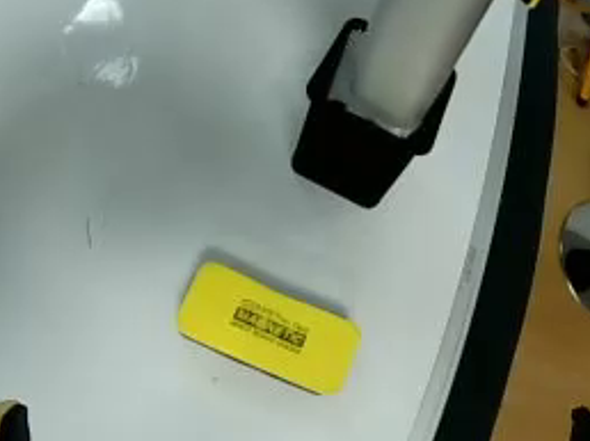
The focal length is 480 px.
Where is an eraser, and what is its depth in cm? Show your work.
Position in the image: (268, 323)
Edges: (187, 291), (351, 366)
Size in the image = √((351 - 187)² + (366 - 291)²) = 180 px
Actual size ≈ 11.0 cm
Distance = focal length · actual size / size in the image = 480 · 11.0 / 180 = 29.3 cm
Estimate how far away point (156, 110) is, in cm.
35.8
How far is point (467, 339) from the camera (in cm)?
33.3
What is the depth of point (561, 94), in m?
1.548
